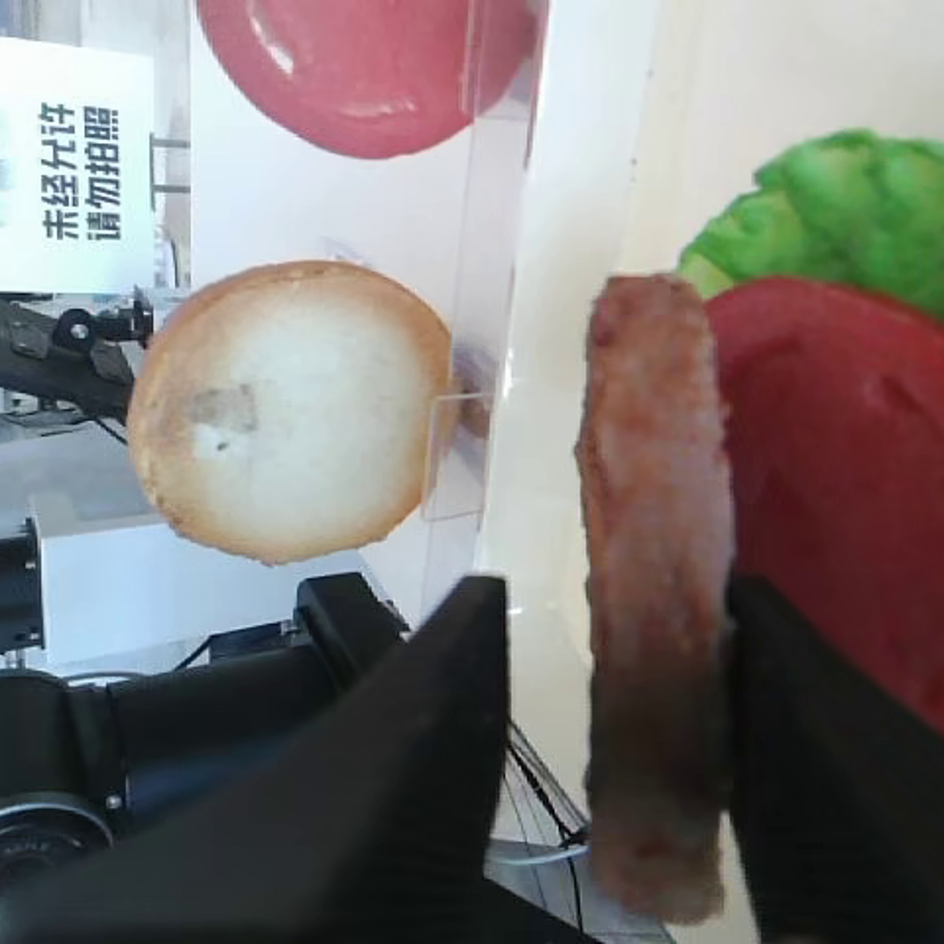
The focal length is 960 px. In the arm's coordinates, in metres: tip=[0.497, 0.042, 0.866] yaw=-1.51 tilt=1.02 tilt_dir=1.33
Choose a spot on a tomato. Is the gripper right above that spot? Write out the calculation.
Tomato: pixel (884, 533)
Where the gripper would land: (857, 586)
Offset right in the image ≈ 0.005 m
Offset up in the image ≈ 0.009 m
Image right, in the arm's axes = (cos(yaw), sin(yaw)) = (cos(-1.51), sin(-1.51)) = (0.061, -0.998)
Image up, in the arm's axes = (-sin(yaw), cos(yaw)) = (0.998, 0.061)
Move = offset right * image right + offset up * image up = 0.005 * (0.061, -0.998) + 0.009 * (0.998, 0.061) = (0.009, -0.004) m
Goal = tip + move = (0.497, 0.042) + (0.009, -0.004) = (0.506, 0.038) m
Distance to move = sqrt(0.009^2 + (-0.004)^2) = 0.010 m
Lined up (within 0.02 m)? 0.010 < 0.02, so yes
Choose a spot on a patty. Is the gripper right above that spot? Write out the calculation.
Patty: pixel (657, 592)
Where the gripper would land: (857, 586)
Offset right in the image ≈ 0.010 m (measured parallel to the ground, though from here the point appears left of the landing spot)
Offset up in the image ≈ 0.007 m
Image right, in the arm's axes = (cos(yaw), sin(yaw)) = (cos(-1.51), sin(-1.51)) = (0.061, -0.998)
Image up, in the arm's axes = (-sin(yaw), cos(yaw)) = (0.998, 0.061)
Move = offset right * image right + offset up * image up = 0.010 * (0.061, -0.998) + 0.007 * (0.998, 0.061) = (0.008, -0.010) m
Goal = tip + move = (0.497, 0.042) + (0.008, -0.010) = (0.505, 0.032) m
Distance to move = sqrt(0.008^2 + (-0.010)^2) = 0.013 m
Lined up (within 0.02 m)? 0.013 < 0.02, so yes
